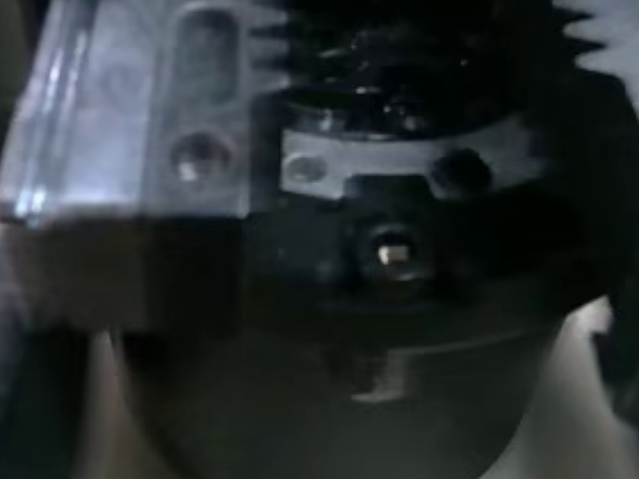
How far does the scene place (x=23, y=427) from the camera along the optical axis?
0.207 ft

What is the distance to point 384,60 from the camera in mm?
65

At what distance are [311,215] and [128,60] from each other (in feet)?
0.05

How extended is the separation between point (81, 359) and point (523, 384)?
3.6 cm

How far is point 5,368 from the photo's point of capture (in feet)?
0.20

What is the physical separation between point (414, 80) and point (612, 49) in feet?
0.06

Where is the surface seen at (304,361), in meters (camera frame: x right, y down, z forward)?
(-0.001, 0.009, 0.066)

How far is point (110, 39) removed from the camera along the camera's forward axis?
0.161 ft

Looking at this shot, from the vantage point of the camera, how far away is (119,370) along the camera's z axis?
83mm

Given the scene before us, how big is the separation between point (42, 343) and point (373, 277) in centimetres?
2.6

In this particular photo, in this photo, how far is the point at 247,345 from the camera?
0.07 m

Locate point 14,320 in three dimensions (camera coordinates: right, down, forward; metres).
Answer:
(-0.022, 0.006, 0.064)

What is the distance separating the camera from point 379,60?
0.07 metres

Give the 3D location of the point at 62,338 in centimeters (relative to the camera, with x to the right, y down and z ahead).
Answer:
(-2.0, 0.7, 6.9)

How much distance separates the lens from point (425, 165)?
2.31 inches

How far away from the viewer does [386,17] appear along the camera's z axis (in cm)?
6.6
